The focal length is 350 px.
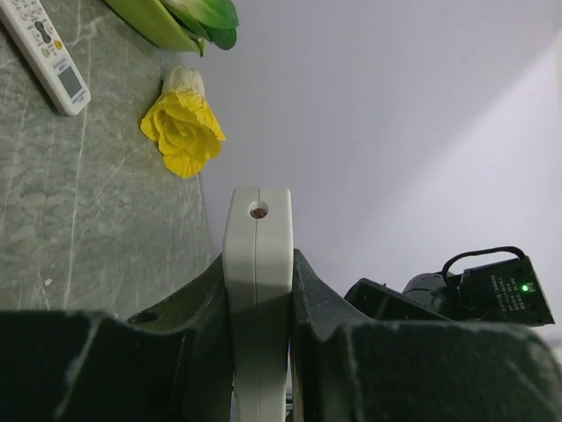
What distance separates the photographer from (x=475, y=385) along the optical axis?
0.032 metres

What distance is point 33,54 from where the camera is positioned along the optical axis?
300mm

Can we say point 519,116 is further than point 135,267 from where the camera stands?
Yes

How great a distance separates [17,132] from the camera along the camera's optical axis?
292mm

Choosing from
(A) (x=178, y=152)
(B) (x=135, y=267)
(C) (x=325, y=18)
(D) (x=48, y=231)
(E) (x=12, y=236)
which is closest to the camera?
(E) (x=12, y=236)

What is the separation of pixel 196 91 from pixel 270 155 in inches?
10.61

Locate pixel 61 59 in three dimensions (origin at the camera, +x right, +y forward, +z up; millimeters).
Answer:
(-212, 330, 146)

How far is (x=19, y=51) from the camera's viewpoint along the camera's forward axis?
310mm

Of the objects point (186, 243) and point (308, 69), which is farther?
point (308, 69)

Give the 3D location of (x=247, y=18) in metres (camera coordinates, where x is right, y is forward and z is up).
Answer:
(-0.081, 0.832, 0.464)

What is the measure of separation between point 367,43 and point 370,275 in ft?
1.836

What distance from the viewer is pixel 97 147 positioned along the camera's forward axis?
0.408m

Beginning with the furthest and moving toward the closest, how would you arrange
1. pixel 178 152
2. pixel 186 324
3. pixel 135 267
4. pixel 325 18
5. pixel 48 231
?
1. pixel 325 18
2. pixel 178 152
3. pixel 135 267
4. pixel 48 231
5. pixel 186 324

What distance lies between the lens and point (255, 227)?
0.098 meters

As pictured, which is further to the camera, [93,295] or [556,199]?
[556,199]

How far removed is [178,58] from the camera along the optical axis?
77.4 centimetres

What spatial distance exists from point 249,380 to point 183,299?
0.145 feet

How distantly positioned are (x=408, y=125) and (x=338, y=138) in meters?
0.169

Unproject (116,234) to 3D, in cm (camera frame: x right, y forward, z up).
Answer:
(-20.1, 41.7, -2.8)

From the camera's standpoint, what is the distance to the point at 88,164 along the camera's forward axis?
0.385 m

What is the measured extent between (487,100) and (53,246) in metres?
0.915

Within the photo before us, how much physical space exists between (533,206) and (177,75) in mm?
866

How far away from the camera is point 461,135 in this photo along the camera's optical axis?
0.826 metres
